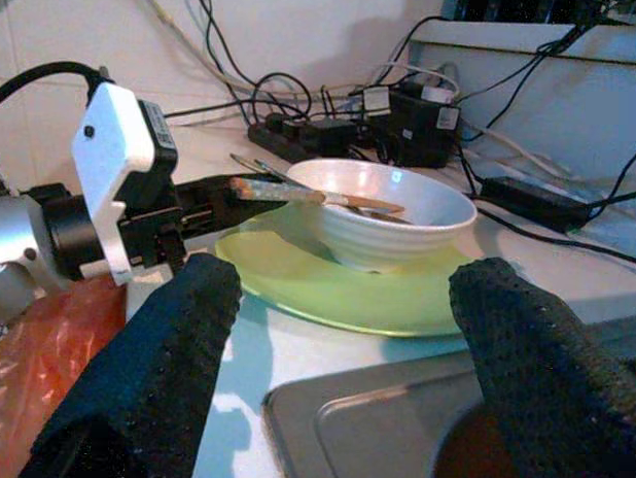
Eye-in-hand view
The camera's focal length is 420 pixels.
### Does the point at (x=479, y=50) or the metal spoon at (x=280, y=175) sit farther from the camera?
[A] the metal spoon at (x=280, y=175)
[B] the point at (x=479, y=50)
B

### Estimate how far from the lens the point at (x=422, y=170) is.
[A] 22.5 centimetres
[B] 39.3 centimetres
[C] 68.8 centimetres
C

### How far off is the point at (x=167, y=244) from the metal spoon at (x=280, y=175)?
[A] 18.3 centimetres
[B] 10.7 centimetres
B

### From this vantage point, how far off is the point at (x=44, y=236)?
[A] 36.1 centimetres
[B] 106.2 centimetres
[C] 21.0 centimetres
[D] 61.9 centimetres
C

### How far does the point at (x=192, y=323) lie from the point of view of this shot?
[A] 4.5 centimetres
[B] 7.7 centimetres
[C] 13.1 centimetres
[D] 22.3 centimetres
B

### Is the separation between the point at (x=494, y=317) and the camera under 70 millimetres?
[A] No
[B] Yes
A

